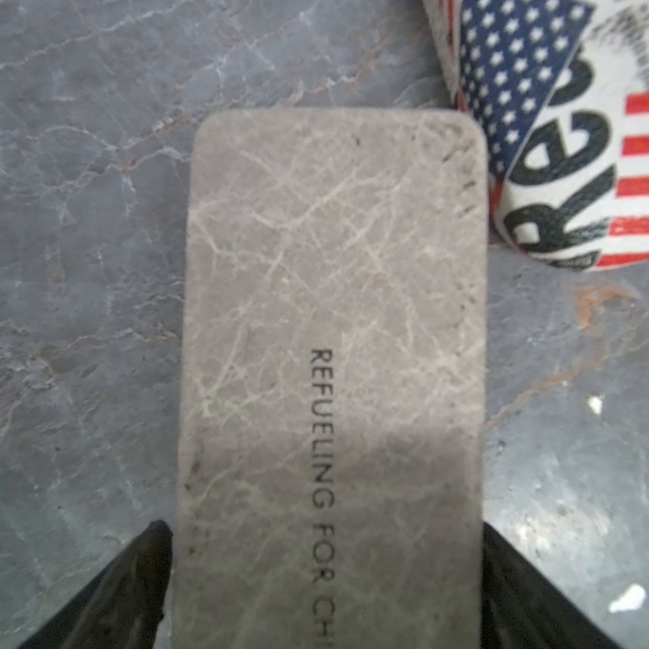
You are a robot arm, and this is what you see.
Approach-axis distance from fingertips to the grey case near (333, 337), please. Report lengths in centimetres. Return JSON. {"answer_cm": 0.6}
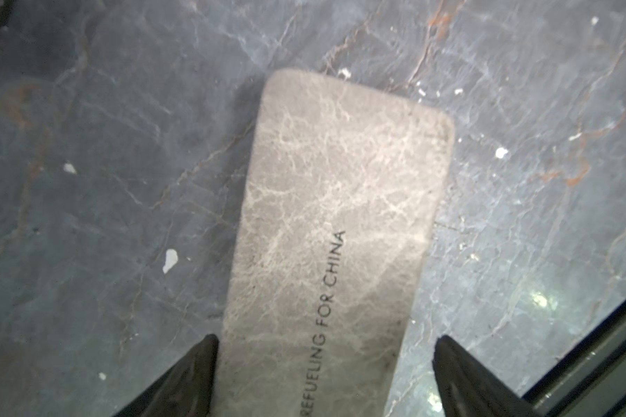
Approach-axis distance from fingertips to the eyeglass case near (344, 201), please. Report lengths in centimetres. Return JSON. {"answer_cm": 0.8}
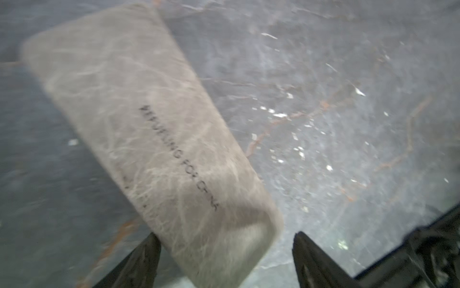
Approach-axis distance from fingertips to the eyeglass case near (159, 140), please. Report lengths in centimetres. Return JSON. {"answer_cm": 2.5}
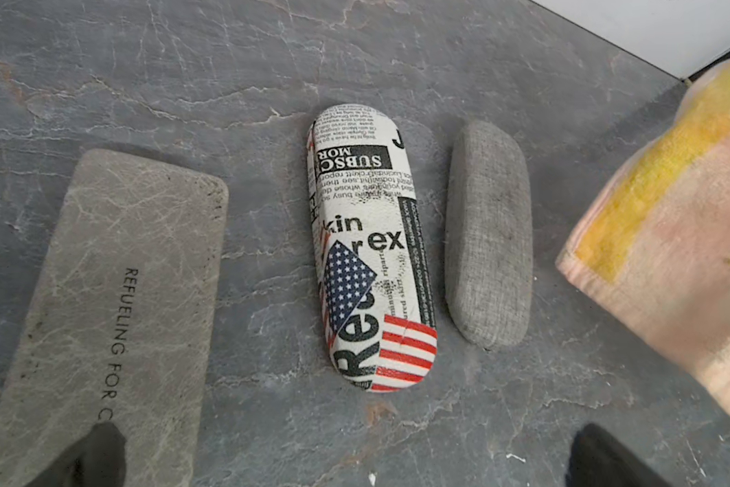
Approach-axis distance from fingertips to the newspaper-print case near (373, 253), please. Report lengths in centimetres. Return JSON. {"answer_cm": 14.4}
